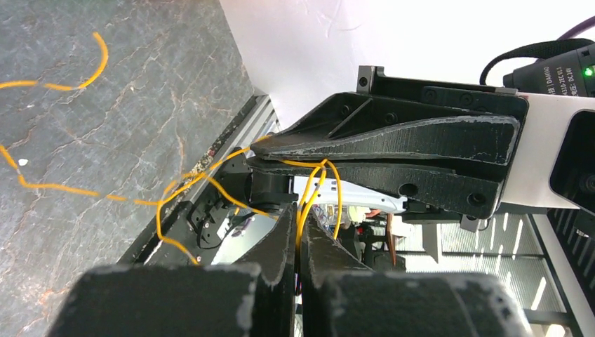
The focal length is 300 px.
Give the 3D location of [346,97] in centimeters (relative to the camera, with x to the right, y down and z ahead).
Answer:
(2.7, -4.3, 18.4)

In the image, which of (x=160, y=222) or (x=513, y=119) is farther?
(x=160, y=222)

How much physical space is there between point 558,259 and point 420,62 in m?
3.836

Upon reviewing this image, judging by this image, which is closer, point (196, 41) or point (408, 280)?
point (408, 280)

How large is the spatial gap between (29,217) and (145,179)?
13.9cm

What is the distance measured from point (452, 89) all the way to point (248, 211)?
0.529 m

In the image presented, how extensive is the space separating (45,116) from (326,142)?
12.44 inches

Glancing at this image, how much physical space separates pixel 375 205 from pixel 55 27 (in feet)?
1.612

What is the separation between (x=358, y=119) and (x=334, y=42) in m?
0.538

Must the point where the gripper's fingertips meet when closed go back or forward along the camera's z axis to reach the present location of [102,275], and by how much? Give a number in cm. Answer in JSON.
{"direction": "back", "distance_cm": 11.6}

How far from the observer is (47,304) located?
0.969ft

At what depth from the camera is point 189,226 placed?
48.1 centimetres

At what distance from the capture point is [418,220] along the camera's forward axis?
1.747 ft

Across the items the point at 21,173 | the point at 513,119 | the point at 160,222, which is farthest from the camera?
the point at 160,222

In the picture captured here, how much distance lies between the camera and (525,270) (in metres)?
3.572

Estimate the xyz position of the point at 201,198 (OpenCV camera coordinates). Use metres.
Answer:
(-0.169, 0.050, 0.508)

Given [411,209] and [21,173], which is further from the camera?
[411,209]

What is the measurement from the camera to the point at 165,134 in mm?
451

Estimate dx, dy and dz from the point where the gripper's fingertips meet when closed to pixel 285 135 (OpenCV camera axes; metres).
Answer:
(-0.006, -0.037, 0.010)

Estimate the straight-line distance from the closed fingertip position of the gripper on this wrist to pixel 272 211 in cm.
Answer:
36.1

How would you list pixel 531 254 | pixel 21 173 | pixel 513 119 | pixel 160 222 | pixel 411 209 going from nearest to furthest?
pixel 513 119 < pixel 21 173 < pixel 160 222 < pixel 411 209 < pixel 531 254

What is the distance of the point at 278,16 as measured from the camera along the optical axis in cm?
64.0

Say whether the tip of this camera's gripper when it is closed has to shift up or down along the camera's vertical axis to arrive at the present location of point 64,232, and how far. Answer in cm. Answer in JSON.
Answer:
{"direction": "down", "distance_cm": 4.7}

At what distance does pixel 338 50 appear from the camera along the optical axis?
0.657 metres

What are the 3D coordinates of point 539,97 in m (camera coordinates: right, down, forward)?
(0.112, -0.033, 0.141)

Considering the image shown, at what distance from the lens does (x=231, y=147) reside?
605mm

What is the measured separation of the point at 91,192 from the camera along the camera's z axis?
1.121 ft
